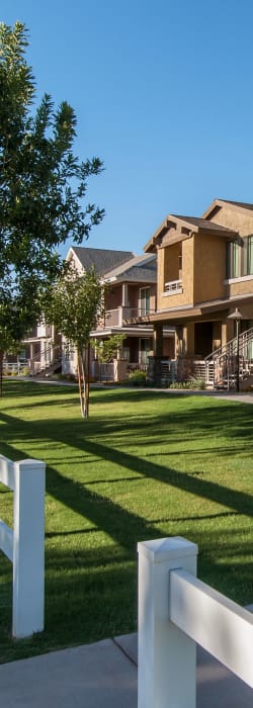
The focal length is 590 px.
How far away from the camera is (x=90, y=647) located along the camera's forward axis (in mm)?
3250

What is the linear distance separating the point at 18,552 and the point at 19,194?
16.8 feet

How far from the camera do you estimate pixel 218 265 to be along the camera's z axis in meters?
25.3

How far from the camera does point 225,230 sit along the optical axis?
80.5ft

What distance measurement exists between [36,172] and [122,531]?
4644 millimetres

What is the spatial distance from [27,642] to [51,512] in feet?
9.38

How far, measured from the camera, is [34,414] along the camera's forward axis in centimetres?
1655

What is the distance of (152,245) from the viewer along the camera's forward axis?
2909 cm

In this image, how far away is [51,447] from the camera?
10.4m

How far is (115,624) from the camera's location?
3580 mm

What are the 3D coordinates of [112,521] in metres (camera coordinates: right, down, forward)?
(-0.13, 1.62, 5.72)

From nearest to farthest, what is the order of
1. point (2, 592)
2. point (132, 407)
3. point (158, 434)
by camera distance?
point (2, 592)
point (158, 434)
point (132, 407)

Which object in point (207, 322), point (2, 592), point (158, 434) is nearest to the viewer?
point (2, 592)

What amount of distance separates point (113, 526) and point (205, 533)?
0.87 meters

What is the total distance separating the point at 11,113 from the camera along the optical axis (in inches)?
288

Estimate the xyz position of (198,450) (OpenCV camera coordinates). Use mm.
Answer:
(1198, 1601, 9805)

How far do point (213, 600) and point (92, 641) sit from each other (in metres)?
1.95

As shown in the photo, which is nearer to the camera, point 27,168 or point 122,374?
point 27,168

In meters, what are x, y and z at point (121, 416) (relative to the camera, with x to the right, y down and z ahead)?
(-0.12, 1.60, 15.17)

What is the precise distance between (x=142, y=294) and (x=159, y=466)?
28612 mm

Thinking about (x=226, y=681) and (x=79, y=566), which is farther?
(x=79, y=566)

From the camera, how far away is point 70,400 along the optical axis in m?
20.7

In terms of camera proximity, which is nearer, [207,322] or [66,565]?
[66,565]
